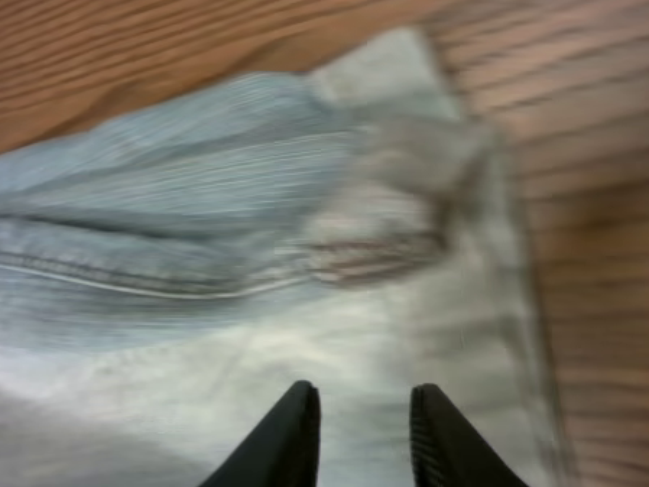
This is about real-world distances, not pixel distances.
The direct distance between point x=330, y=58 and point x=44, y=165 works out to 152 mm.
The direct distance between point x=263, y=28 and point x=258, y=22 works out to 3 mm.
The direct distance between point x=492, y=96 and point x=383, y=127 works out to 36 mm.
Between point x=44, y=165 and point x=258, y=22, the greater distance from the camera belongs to point x=44, y=165.
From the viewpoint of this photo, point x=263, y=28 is 168 mm away.
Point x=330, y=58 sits 159 mm from the camera.
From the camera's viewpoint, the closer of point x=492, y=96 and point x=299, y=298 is point x=492, y=96.
